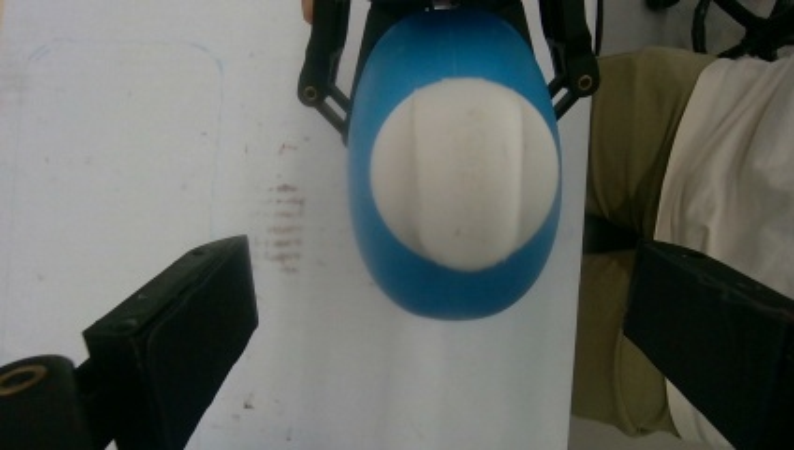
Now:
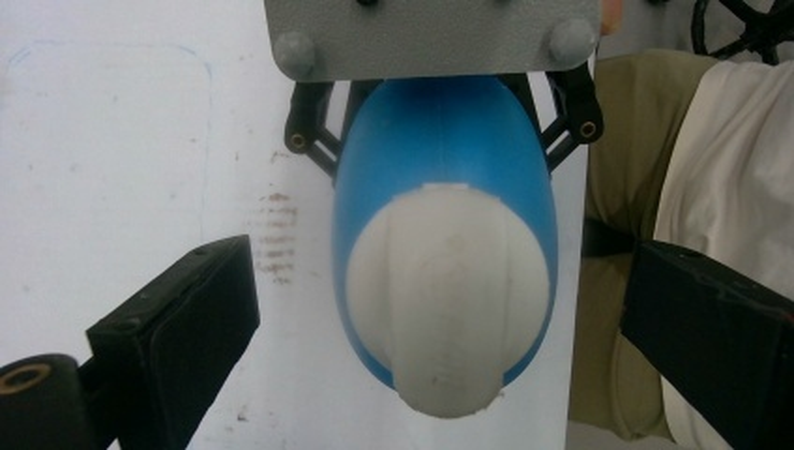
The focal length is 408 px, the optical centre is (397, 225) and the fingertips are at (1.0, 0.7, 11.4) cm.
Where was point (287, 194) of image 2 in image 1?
[294, 185]
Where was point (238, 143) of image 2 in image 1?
[248, 136]
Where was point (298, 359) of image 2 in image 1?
[304, 347]
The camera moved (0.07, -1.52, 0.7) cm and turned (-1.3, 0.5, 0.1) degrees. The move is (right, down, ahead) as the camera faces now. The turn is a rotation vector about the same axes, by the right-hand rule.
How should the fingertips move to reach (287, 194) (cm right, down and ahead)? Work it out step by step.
Same point in image 1: (294, 185)
Lens distortion: small
With the camera's turn undone = (294, 185) rotated by (1.3, -0.5, -0.1) degrees = (290, 176)
Disparity in y = 176 - 194 = -18 px
Pixels from centre = 176 - 225 = -49 px
Depth = (focal length * move down - pixels from centre * move ahead) / disparity = (408 * (-1.52) - (-49) * 0.7) / (-18) = (-620.16 - (-34.3)) / (-18) = -585.86 / (-18) = 32.5 cm
Right of the camera = (x - centre x) * depth / focal length = (287 - 397) * 32.5 / 408 = -8.8 cm
Down from the camera = (y - centre y) * depth / focal length = (194 - 225) * 32.5 / 408 = -2.5 cm
Offset = (right, down, depth) - fingertips = (-8.8, -2.5, 32.5) - (1.0, 0.7, 11.4) = (-9.8, -3.2, 21.1) cm
Between the fingers? no
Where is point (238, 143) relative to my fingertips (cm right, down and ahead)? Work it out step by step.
Same point in image 1: (248, 136)
Lens distortion: small
With the camera's turn undone = (248, 136) rotated by (1.3, -0.5, -0.1) degrees = (243, 126)
Disparity in y = 126 - 143 = -17 px
Pixels from centre = 126 - 225 = -99 px
Depth = (focal length * move down - pixels from centre * move ahead) / disparity = (408 * (-1.52) - (-99) * 0.7) / (-17) = (-620.16 - (-69.3)) / (-17) = -550.86 / (-17) = 32.4 cm
Right of the camera = (x - centre x) * depth / focal length = (238 - 397) * 32.4 / 408 = -12.6 cm
Down from the camera = (y - centre y) * depth / focal length = (143 - 225) * 32.4 / 408 = -6.5 cm
Offset = (right, down, depth) - fingertips = (-12.6, -6.5, 32.4) - (1.0, 0.7, 11.4) = (-13.6, -7.2, 21.0) cm
Between the fingers? no
